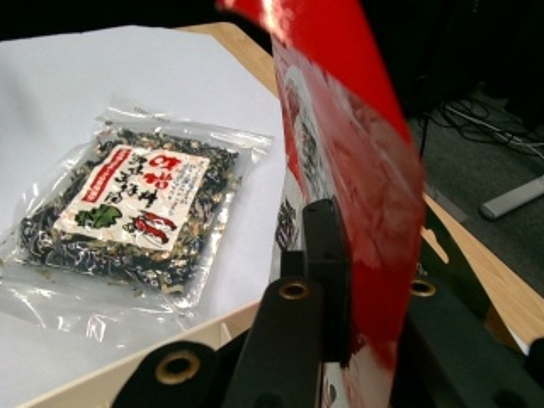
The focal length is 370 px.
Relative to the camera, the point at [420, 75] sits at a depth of 59.5 inches.
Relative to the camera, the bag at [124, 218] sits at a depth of 13.0 inches.
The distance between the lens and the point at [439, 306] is 2.5 inches.
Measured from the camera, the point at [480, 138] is 65.0 inches away.
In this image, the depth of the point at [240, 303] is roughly 11.9 inches.
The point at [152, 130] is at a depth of 16.6 inches.
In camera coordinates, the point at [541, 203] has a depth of 54.1 inches.
